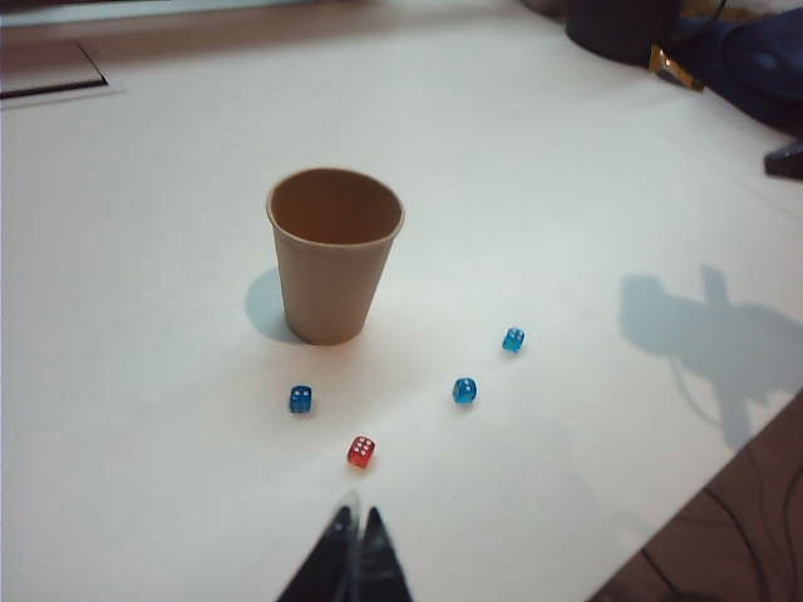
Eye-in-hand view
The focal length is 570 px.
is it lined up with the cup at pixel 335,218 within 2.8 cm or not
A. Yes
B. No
B.
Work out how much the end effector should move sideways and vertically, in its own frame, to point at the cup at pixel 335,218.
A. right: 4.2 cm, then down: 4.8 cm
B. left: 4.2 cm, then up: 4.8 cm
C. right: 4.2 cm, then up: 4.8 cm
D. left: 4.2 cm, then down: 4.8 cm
D.
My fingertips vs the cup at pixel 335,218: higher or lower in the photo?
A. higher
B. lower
B.
